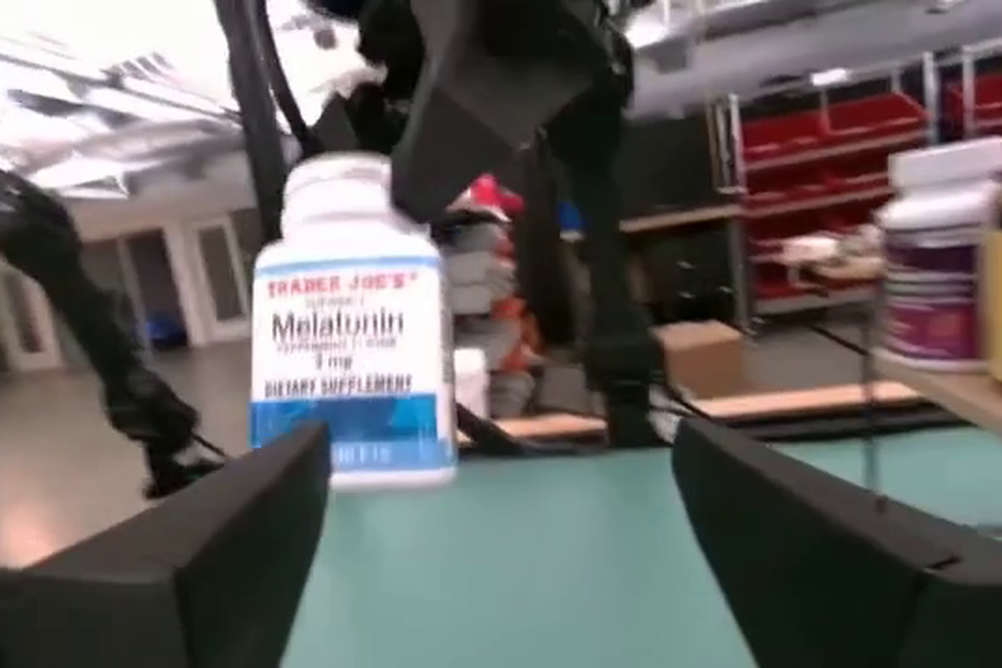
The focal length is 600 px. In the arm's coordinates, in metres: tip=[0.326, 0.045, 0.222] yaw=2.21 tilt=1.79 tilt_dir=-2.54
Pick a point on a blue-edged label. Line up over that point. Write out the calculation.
Blue-edged label: pixel (351, 336)
Going straight down, the gripper lands: below the image
Offset right in the image ≈ -0.029 m
Offset up in the image ≈ 0.031 m
Image right, in the arm's axes = (cos(yaw), sin(yaw)) = (cos(2.21), sin(2.21)) = (-0.597, 0.803)
Image up, in the arm's axes = (-sin(yaw), cos(yaw)) = (-0.803, -0.597)
Move = offset right * image right + offset up * image up = -0.029 * (-0.597, 0.803) + 0.031 * (-0.803, -0.597) = (-0.008, -0.042) m
Goal = tip + move = (0.326, 0.045) + (-0.008, -0.042) = (0.318, 0.003) m
Distance to move = sqrt((-0.008)^2 + (-0.042)^2) = 0.043 m
Lined up already (within 0.02 m)? 0.043 >= 0.02, so no
